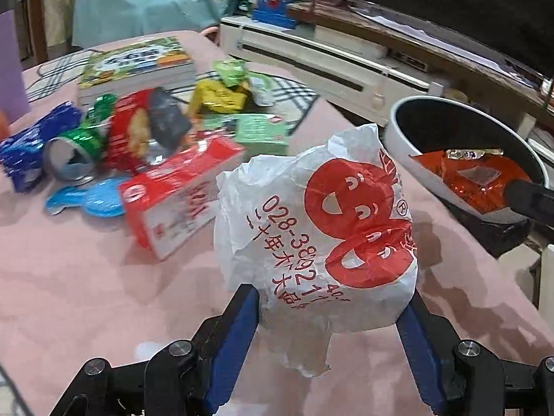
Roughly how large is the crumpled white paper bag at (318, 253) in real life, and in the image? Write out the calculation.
True size ≈ 6.7 cm
Edge pixels: (290, 156), (342, 332)
Apparent size = √((342 - 290)² + (332 - 156)²) = 184 px
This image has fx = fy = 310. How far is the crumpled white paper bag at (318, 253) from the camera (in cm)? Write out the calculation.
Distance from the camera = focal length × true size / apparent size = 310 × 6.7 / 184 = 11.3 cm
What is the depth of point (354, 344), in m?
0.161
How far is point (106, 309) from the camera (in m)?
0.145
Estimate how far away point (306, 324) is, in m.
0.109
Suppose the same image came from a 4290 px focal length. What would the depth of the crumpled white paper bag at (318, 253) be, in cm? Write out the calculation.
Distance from the camera = focal length × true size / apparent size = 4290 × 6.7 / 184 = 156.2 cm
